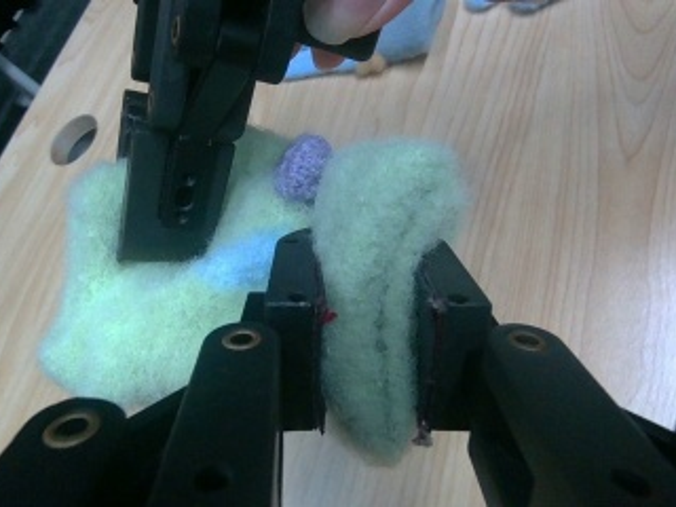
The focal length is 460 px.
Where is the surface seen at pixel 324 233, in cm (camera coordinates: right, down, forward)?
(-0.3, -0.4, 9.1)

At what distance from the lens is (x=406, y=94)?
0.274 meters

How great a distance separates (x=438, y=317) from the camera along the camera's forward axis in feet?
0.239

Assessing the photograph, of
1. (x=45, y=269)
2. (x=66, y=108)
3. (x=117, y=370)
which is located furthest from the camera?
(x=66, y=108)

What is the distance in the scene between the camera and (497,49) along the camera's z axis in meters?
0.265

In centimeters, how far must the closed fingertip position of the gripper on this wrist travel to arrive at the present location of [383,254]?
3.1

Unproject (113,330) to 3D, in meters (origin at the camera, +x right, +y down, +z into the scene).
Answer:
(-0.051, 0.017, 0.100)

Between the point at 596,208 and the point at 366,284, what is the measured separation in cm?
17.5

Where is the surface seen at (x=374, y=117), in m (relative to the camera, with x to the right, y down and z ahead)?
(0.022, -0.081, 0.275)

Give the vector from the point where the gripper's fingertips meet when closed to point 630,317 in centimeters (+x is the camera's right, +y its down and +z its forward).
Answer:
(11.6, 1.9, 7.8)

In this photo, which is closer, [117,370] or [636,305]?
[117,370]

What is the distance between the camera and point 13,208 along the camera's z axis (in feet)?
1.184

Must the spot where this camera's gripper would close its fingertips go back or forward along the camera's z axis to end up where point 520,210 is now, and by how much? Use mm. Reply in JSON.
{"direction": "forward", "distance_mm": 111}

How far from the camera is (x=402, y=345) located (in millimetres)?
81

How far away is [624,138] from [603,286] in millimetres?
75

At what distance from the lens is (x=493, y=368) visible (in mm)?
68

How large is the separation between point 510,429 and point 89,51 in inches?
19.08

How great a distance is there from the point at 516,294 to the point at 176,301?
0.525 ft

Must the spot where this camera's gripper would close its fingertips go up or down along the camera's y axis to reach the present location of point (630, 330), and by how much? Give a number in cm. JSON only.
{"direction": "down", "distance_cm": 2.4}

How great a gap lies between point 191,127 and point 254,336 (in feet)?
0.219

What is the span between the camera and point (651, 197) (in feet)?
0.683

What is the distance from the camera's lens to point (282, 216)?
0.341 ft

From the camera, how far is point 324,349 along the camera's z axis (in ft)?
0.271

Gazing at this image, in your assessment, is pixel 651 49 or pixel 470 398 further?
pixel 651 49

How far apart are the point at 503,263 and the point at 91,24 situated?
1.469 feet

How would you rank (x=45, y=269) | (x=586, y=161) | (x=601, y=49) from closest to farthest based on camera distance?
(x=586, y=161)
(x=601, y=49)
(x=45, y=269)

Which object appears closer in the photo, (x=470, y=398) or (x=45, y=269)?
(x=470, y=398)
